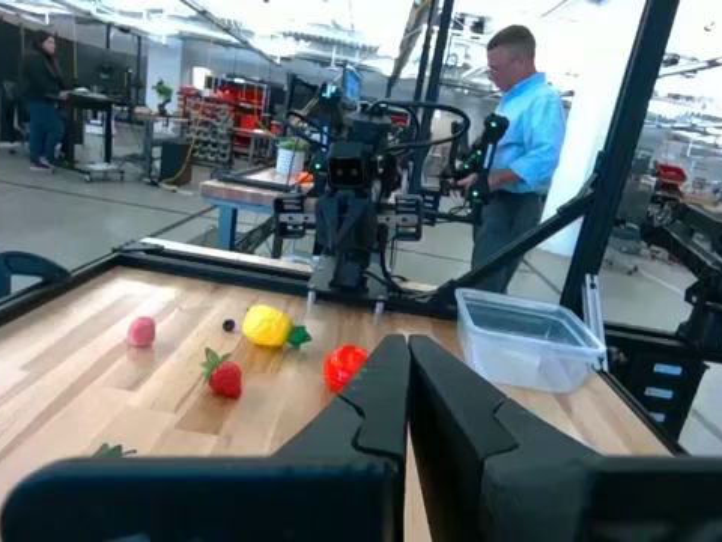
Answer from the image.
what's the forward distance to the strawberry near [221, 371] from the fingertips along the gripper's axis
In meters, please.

0.313 meters.

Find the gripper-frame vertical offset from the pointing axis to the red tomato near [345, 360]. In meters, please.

Down: 0.197 meters.

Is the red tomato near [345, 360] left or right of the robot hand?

Left.

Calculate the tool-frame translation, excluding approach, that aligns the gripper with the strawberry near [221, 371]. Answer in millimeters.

Left: 155 millimeters, down: 191 millimeters.

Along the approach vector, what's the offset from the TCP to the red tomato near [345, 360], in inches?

13.5 inches.

